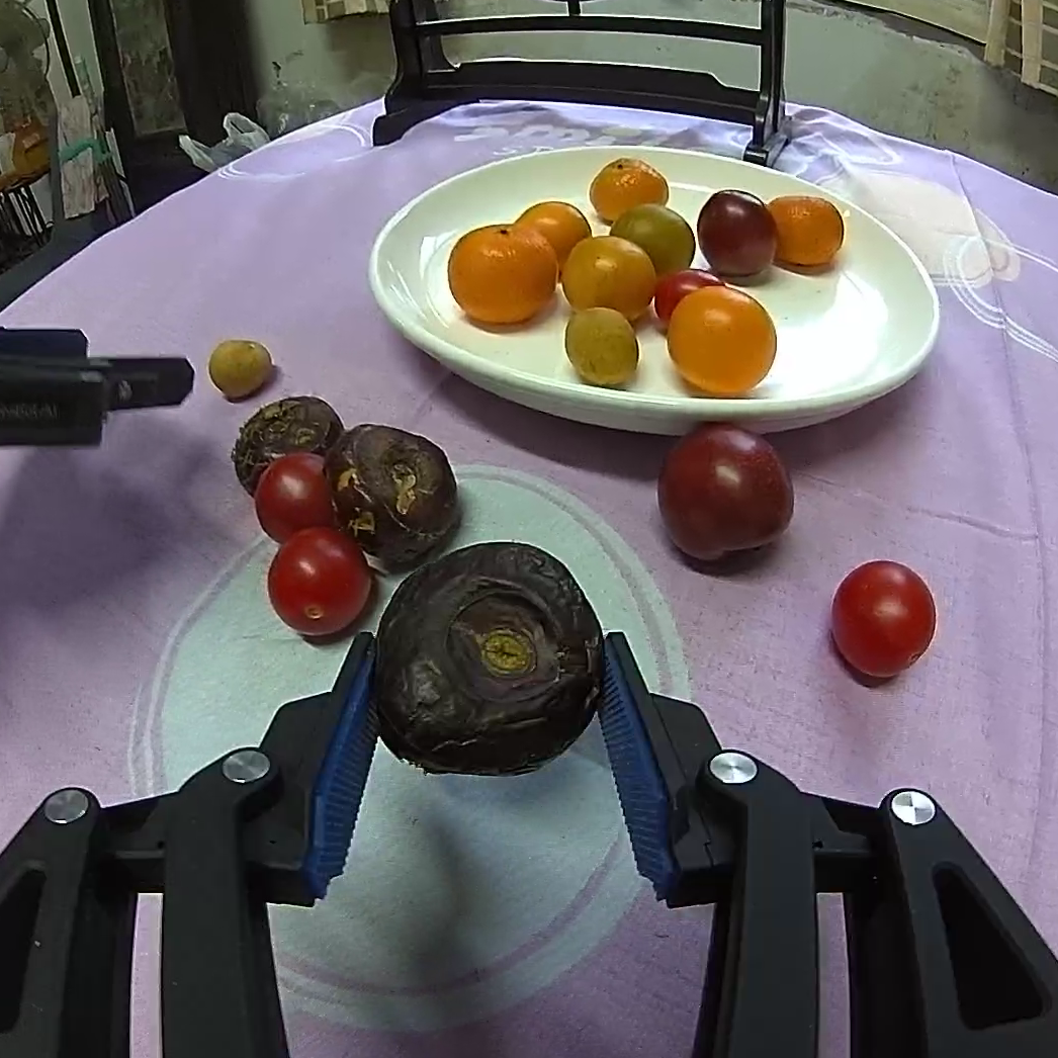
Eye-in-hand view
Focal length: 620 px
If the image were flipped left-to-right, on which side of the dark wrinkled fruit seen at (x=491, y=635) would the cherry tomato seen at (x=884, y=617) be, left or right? left
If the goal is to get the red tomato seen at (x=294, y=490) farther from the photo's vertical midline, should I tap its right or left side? right
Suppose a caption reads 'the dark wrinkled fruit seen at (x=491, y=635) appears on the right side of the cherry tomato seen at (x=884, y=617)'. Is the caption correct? no
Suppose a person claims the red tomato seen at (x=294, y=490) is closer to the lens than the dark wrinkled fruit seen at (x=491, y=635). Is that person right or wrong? wrong
